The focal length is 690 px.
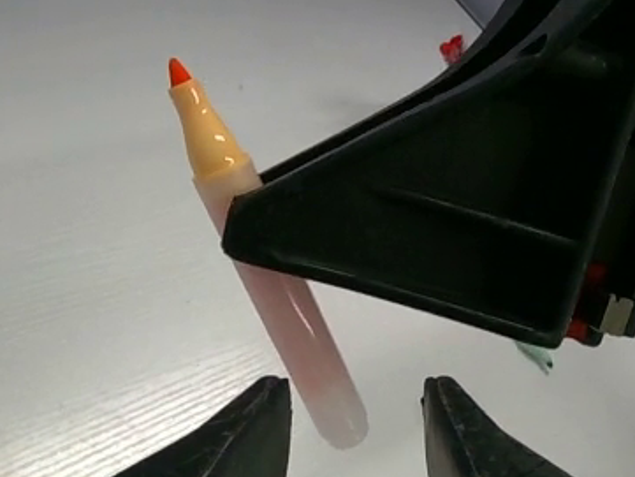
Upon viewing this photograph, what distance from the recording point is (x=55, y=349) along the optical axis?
0.413 metres

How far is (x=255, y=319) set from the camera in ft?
1.581

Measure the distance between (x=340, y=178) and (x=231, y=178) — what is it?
28 mm

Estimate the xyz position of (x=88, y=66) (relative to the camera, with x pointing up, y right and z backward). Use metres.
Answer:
(0.135, -0.180, -0.580)

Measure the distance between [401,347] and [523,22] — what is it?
35.4cm

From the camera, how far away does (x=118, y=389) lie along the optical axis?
1.351 ft

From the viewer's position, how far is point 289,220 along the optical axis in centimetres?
16.0

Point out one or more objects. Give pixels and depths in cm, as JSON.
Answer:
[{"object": "uncapped orange marker", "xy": [285, 319], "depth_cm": 17.7}]

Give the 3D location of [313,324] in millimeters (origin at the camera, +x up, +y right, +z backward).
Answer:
(-23, -1, -179)

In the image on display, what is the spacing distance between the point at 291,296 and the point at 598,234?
0.077m

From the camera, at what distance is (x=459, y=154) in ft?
0.522

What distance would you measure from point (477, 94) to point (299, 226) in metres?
0.050

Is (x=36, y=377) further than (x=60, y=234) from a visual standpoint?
No

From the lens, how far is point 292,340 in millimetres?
178

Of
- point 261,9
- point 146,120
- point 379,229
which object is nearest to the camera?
point 379,229

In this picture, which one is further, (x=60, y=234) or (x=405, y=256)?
(x=60, y=234)

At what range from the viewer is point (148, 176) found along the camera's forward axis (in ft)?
1.733

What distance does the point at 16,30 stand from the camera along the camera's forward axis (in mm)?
572
